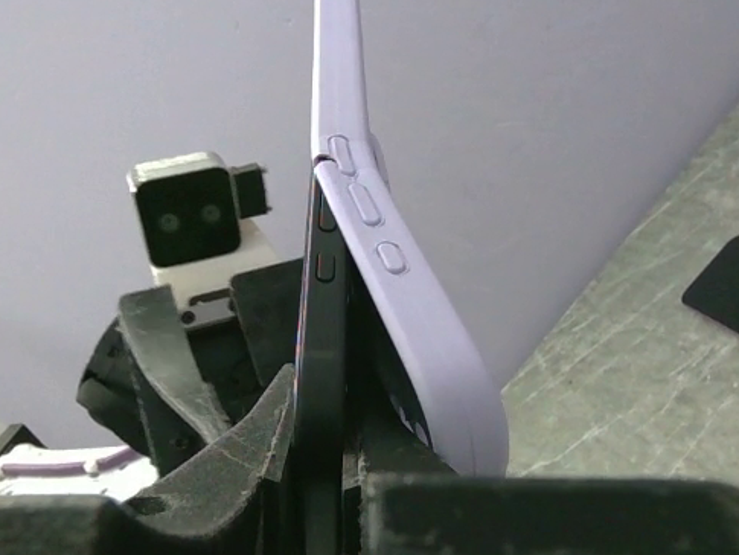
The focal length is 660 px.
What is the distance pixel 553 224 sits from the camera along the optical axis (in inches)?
28.37

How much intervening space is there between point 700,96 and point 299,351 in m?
0.716

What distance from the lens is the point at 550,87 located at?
0.689 m

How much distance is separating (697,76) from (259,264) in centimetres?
59.2

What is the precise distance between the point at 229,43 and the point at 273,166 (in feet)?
0.422

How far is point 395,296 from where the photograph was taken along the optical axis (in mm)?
105

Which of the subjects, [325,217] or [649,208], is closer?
[325,217]

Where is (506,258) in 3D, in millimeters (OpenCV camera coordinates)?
(150, -20, 727)

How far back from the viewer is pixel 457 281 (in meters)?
0.731

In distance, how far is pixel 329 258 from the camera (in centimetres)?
11.7

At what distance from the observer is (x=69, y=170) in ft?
2.280

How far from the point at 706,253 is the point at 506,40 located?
11.33 inches

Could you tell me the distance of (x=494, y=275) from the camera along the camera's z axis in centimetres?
73.0

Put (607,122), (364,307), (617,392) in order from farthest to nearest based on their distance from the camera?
1. (607,122)
2. (617,392)
3. (364,307)

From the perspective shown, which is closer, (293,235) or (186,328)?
(186,328)

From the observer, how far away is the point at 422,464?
3.44 inches

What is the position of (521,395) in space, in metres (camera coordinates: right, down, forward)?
(0.160, 0.124, 0.691)

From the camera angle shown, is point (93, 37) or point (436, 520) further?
point (93, 37)

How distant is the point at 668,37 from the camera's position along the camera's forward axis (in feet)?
2.239

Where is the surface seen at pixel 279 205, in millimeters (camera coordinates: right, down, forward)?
(-95, -76, 704)

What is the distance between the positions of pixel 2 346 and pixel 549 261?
62.2 cm

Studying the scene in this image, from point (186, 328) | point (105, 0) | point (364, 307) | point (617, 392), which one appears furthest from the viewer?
point (105, 0)

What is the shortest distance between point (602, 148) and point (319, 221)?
0.649 meters
